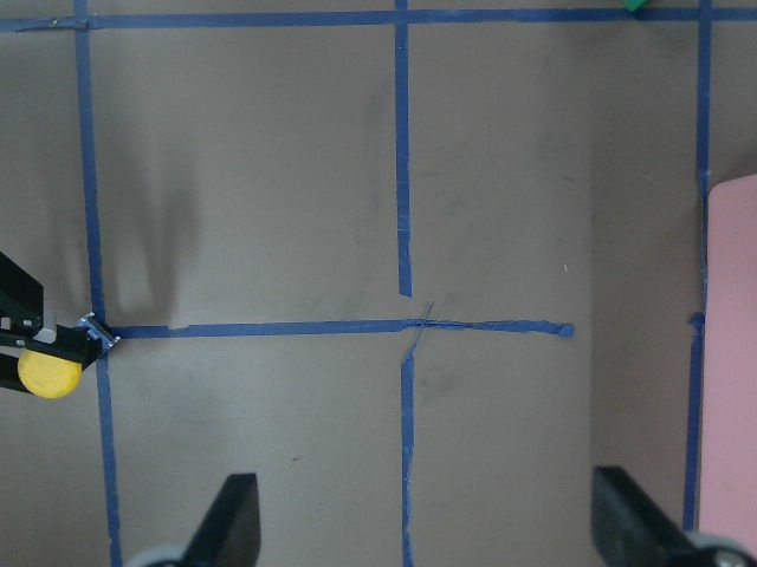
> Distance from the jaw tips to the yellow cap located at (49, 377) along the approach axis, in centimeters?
19.1
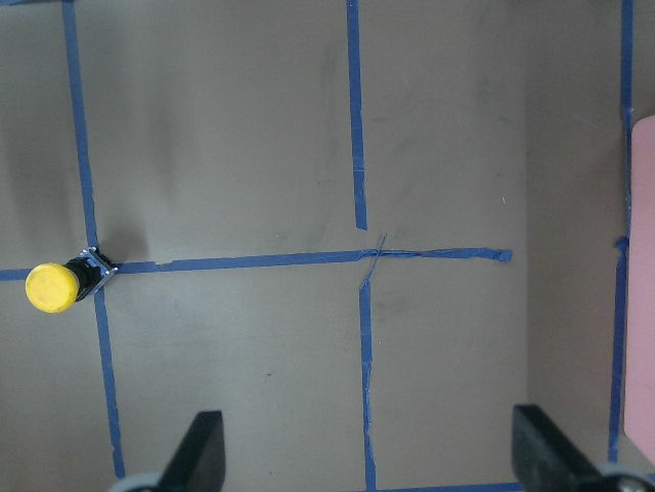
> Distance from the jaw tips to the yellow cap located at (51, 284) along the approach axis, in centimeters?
19.2
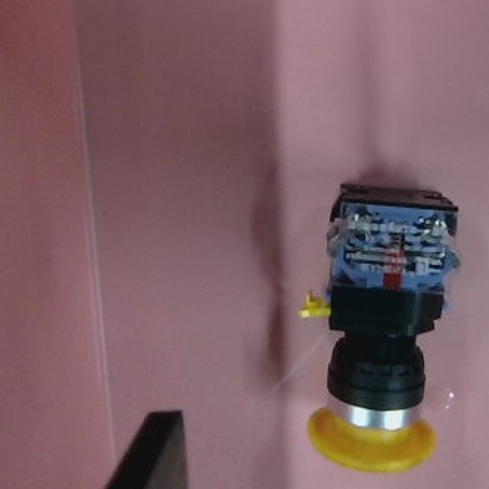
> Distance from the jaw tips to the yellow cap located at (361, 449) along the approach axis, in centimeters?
2.9
